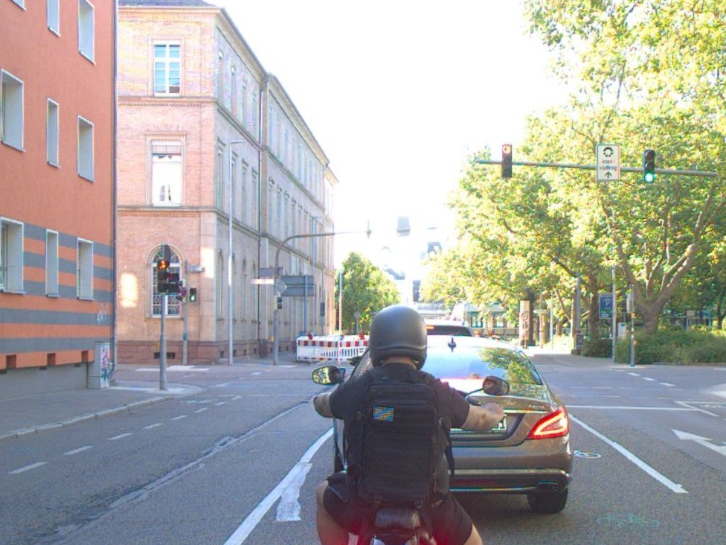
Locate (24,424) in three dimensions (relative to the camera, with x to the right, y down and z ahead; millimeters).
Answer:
(-5325, 2290, 19411)

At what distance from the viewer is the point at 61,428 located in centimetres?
1982

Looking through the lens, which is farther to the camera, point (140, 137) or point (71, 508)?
point (140, 137)

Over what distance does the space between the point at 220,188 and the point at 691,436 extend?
118 feet

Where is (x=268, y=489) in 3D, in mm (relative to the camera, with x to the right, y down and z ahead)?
(-910, 2010, 11708)

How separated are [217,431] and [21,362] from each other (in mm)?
7712

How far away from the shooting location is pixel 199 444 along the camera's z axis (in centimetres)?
1654

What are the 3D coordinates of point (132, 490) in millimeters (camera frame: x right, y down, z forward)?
(-2277, 2058, 12047)

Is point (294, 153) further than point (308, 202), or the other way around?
point (308, 202)

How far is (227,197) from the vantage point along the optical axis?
52145 mm

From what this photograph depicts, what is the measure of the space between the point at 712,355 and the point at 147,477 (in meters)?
42.3

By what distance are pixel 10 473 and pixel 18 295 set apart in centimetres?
1157

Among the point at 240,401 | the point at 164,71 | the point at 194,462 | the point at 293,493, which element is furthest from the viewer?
the point at 164,71

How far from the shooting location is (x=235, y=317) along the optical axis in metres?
54.3

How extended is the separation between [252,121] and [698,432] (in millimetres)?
43423

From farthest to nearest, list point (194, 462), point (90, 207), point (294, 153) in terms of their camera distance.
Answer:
point (294, 153), point (90, 207), point (194, 462)

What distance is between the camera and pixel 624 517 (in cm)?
966

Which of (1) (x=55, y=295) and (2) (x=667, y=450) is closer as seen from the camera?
(2) (x=667, y=450)

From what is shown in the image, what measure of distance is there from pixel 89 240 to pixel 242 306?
27.3m

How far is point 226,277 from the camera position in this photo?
51.8m

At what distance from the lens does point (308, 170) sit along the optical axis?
8075 cm

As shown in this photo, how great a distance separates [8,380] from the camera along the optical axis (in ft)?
80.8

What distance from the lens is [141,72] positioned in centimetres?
4935
